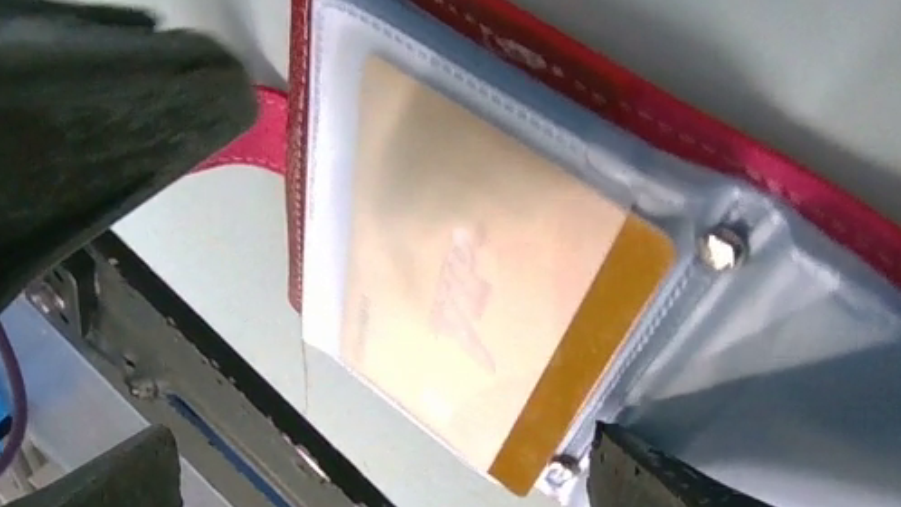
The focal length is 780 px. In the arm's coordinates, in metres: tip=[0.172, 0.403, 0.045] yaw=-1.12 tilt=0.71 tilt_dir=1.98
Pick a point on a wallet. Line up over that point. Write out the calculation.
Wallet: at (793, 344)
Where the gripper would land: (450, 372)
Offset right in the image ≈ 0.053 m
Offset up in the image ≈ 0.042 m
Image right, in the arm's axes = (cos(yaw), sin(yaw)) = (cos(-1.12), sin(-1.12)) = (0.436, -0.900)
Image up, in the arm's axes = (-sin(yaw), cos(yaw)) = (0.900, 0.436)
Move = offset right × image right + offset up × image up = 0.053 × (0.436, -0.900) + 0.042 × (0.900, 0.436) = (0.061, -0.029) m
Goal = tip + move = (0.172, 0.403) + (0.061, -0.029) = (0.233, 0.374) m
Distance to move = √(0.061² + (-0.029)²) = 0.068 m
Lined up to begin with (within 0.02 m)? 0.068 ≥ 0.02, so no
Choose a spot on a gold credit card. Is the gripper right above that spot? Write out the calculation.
Gold credit card: at (505, 267)
Where the gripper would land: (450, 372)
Offset right in the image ≈ 0.009 m
Offset up in the image ≈ 0.035 m
Image right, in the arm's axes = (cos(yaw), sin(yaw)) = (cos(-1.12), sin(-1.12)) = (0.436, -0.900)
Image up, in the arm's axes = (-sin(yaw), cos(yaw)) = (0.900, 0.436)
Move = offset right × image right + offset up × image up = 0.009 × (0.436, -0.900) + 0.035 × (0.900, 0.436) = (0.035, 0.007) m
Goal = tip + move = (0.172, 0.403) + (0.035, 0.007) = (0.207, 0.410) m
Distance to move = √(0.035² + 0.007²) = 0.036 m
Lined up (within 0.02 m)? 0.036 ≥ 0.02, so no
